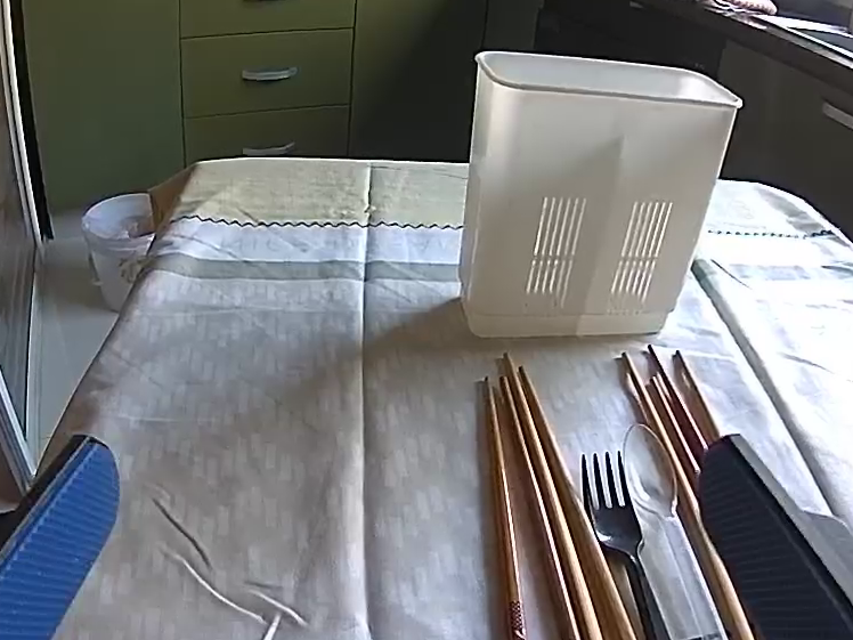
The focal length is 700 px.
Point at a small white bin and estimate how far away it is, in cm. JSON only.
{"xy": [592, 163], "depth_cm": 36.2}
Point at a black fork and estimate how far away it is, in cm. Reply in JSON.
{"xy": [604, 477], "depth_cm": 32.5}
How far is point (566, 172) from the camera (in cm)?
36.3
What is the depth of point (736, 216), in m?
0.600
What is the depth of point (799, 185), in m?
1.088
